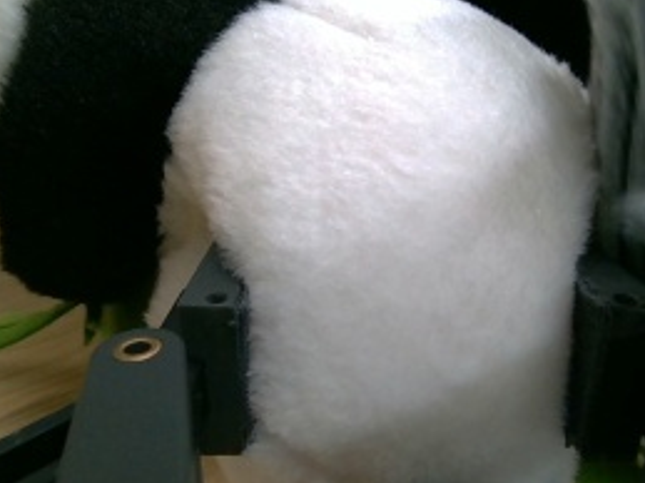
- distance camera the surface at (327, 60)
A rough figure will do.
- around 3 inches
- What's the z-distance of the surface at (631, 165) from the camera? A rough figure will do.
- around 4 inches
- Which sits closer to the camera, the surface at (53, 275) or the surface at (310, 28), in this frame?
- the surface at (310, 28)
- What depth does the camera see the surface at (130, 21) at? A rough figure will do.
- around 4 inches
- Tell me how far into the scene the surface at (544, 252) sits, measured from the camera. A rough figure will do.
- around 3 inches
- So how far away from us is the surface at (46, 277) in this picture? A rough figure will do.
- around 5 inches
